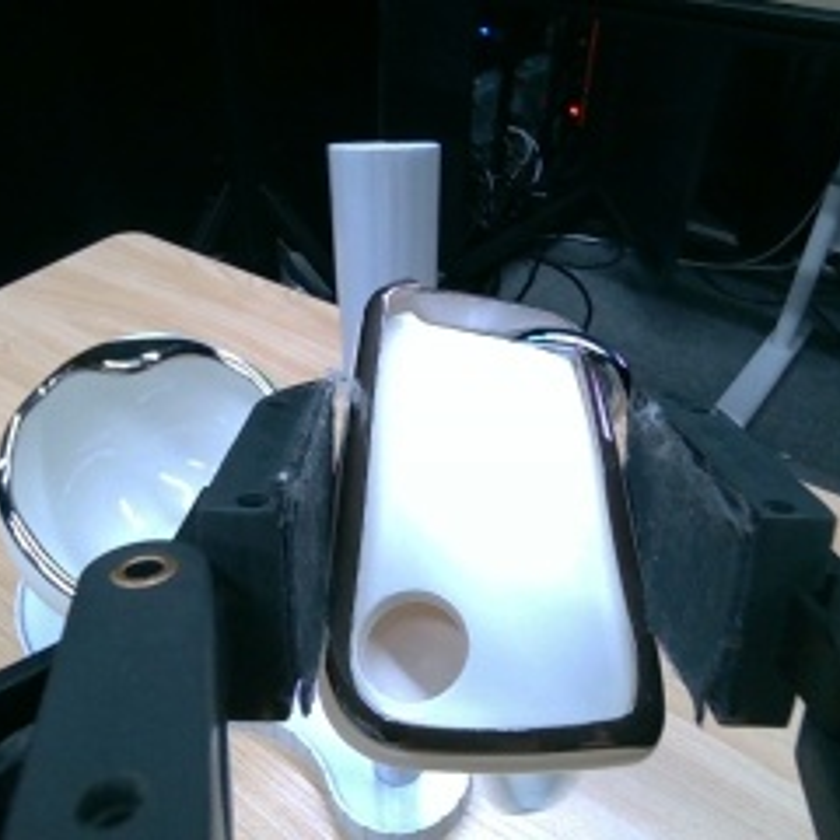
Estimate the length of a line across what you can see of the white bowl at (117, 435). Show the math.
Real size ≈ 11.5 cm
Opposite edges: (10, 556), (216, 350)
Apparent size = √((216 - 10)² + (556 - 350)²) = 291 px
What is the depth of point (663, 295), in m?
1.857
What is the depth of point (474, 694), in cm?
7.5
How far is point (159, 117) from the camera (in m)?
1.344
